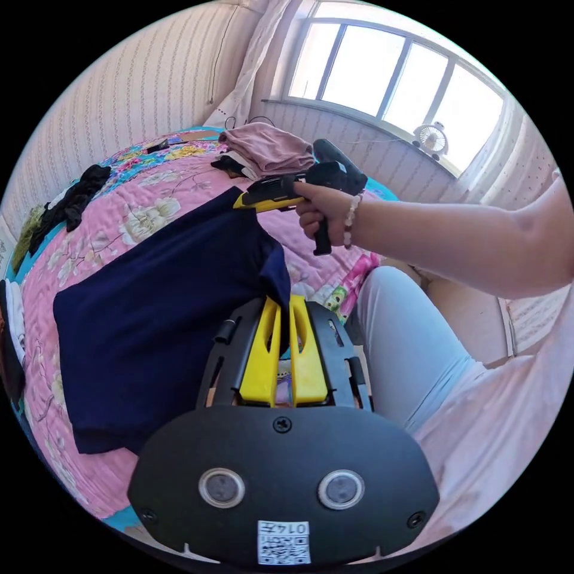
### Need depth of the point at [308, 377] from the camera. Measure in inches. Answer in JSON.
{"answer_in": 2.6}

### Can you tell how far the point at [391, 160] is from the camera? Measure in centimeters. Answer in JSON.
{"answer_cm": 97.9}

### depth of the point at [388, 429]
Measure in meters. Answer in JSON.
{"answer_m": 0.042}

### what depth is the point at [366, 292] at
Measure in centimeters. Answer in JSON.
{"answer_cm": 41.3}

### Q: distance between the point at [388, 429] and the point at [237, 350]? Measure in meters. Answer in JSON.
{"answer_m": 0.073}

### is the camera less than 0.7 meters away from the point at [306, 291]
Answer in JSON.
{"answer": true}

